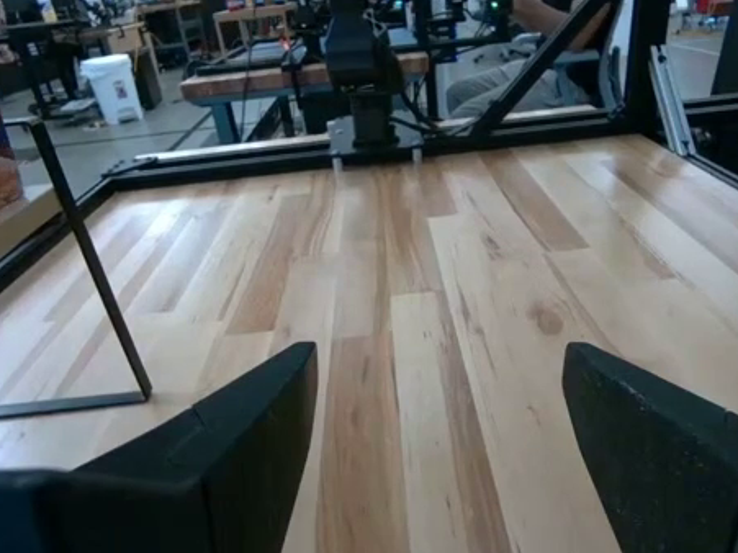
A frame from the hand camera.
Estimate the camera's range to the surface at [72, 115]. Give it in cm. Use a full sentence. The estimated depth of the surface at [72, 115] from the camera is 453.2 cm.
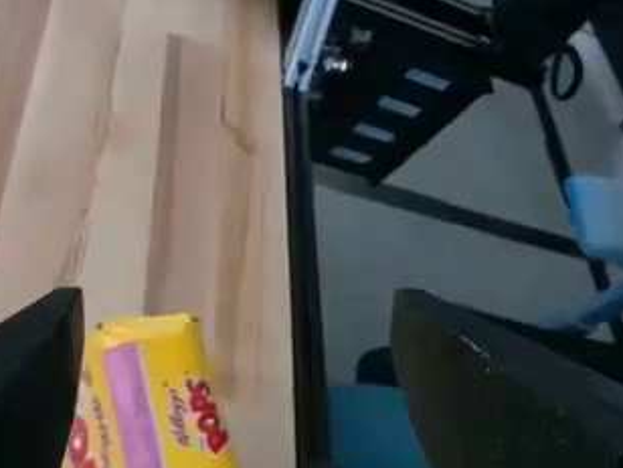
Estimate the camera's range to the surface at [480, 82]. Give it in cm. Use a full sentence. The estimated depth of the surface at [480, 82] from the camera is 67.1 cm.
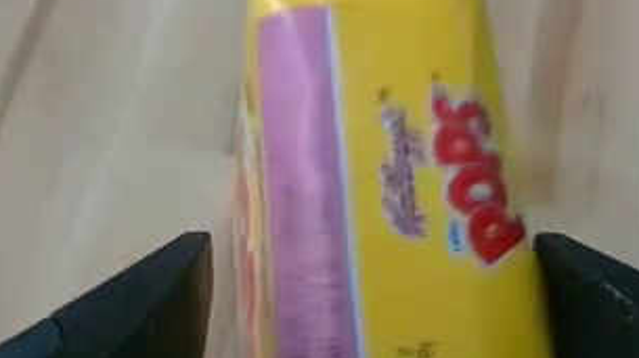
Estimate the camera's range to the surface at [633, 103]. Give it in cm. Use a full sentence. The estimated depth of the surface at [633, 103] from the camera is 25.8 cm.
